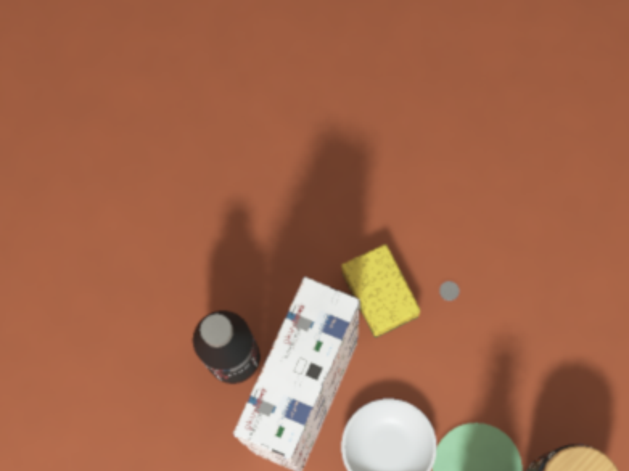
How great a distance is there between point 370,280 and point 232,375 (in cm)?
18.9

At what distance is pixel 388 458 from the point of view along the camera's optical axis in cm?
107.4

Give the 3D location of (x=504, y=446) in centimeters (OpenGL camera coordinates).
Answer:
(21.1, -23.4, -107.4)

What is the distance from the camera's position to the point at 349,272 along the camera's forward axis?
1.111 m

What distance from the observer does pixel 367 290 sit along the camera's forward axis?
1.104 meters

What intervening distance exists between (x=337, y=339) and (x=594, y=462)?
0.297m

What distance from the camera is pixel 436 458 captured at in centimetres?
107.2

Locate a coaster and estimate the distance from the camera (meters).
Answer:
(476,468), 1.068 meters

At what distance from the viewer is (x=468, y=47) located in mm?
1224

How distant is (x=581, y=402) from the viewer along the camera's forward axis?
3.573 ft

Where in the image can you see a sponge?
(380, 291)

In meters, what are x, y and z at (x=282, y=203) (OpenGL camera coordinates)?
(-0.038, 0.038, -1.171)

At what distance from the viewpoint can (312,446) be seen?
1083 millimetres

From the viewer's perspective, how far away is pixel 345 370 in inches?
43.29
